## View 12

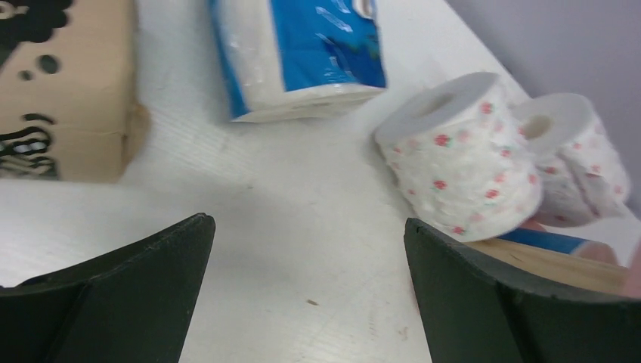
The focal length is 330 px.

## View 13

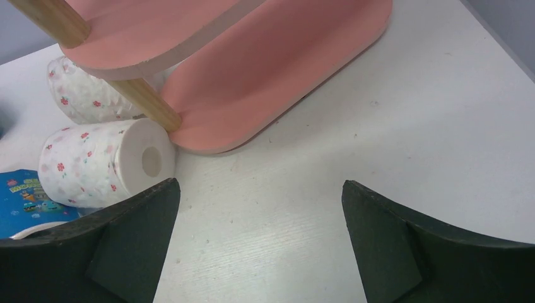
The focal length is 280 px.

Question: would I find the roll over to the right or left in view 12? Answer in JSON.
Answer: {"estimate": "right"}

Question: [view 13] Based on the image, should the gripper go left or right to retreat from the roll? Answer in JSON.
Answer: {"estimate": "right"}

